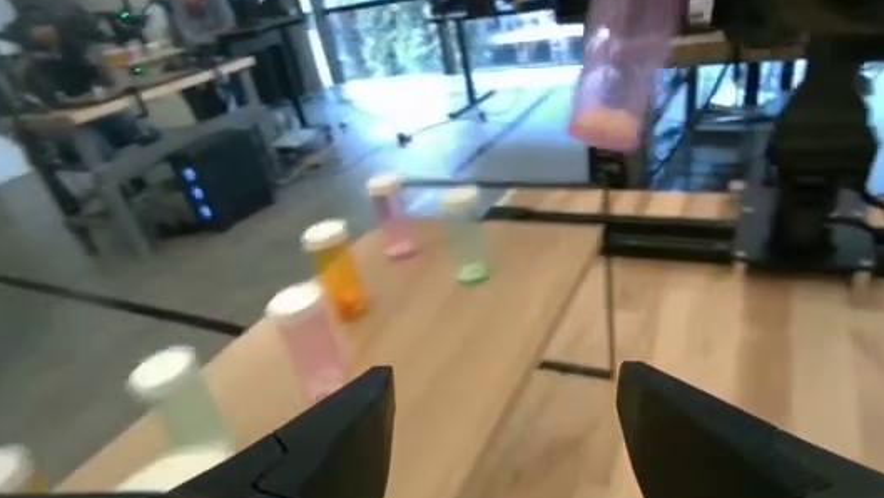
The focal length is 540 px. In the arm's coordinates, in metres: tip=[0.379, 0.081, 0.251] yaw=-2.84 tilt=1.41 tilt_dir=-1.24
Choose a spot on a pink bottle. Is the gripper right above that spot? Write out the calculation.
Pink bottle: at (299, 313)
Where the gripper would land: below the image
Gap right in the image ≈ -0.095 m
Gap up in the image ≈ 0.138 m
Image right, in the arm's axes = (cos(yaw), sin(yaw)) = (cos(-2.84), sin(-2.84)) = (-0.955, -0.297)
Image up, in the arm's axes = (-sin(yaw), cos(yaw)) = (0.297, -0.955)
Move = gap right · image right + gap up · image up = -0.095 · (-0.955, -0.297) + 0.138 · (0.297, -0.955) = (0.132, -0.104) m
Target = tip + move = (0.379, 0.081) + (0.132, -0.104) = (0.511, -0.023) m
Length of the move = √(0.132² + (-0.104)²) = 0.168 m
Lined up (within 0.02 m)? 0.168 ≥ 0.02, so no
